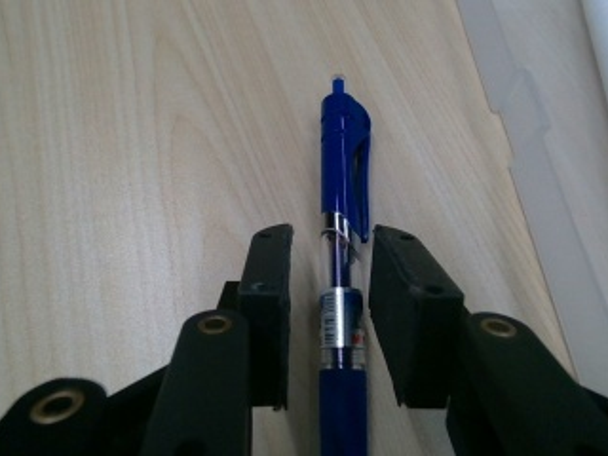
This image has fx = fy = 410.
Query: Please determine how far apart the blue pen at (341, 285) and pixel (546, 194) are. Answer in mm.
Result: 77
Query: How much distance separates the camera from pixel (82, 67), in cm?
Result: 15.0
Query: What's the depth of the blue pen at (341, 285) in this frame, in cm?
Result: 11.2
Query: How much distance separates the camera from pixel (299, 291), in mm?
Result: 120
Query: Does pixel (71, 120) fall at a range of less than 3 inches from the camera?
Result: No.
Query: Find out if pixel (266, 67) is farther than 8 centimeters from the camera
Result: Yes.
